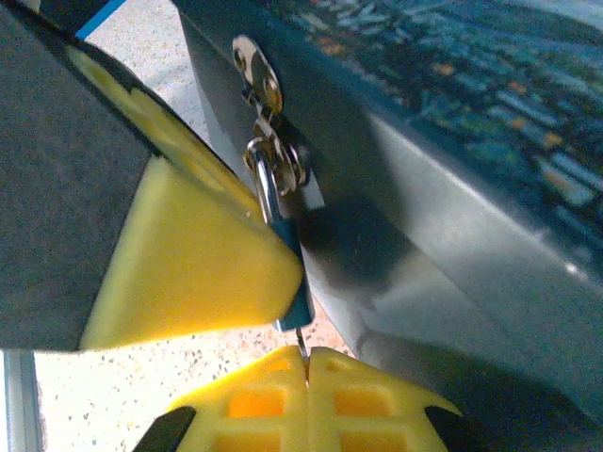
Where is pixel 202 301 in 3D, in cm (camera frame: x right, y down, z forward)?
(-1.9, 1.3, 6.9)

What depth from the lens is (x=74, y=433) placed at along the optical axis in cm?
20.4

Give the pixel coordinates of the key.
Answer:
[301,341]

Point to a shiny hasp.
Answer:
[256, 76]

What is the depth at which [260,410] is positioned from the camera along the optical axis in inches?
2.89

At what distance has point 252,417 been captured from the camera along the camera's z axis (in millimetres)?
60

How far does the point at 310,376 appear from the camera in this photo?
0.245 feet

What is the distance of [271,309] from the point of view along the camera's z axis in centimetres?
7.8

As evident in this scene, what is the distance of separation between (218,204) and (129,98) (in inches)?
1.38

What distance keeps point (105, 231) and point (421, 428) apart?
5.9cm

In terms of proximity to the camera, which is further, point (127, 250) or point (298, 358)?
point (298, 358)

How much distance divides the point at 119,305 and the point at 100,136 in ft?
0.090

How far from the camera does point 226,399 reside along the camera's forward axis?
0.067 m

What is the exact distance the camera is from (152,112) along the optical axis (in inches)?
3.41

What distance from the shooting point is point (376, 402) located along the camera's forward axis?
72 millimetres

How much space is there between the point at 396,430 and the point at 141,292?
0.047 m

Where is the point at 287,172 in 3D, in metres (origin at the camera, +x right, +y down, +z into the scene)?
(-0.004, -0.014, 0.090)

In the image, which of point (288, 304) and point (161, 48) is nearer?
point (288, 304)

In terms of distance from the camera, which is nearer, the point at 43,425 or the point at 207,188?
the point at 207,188
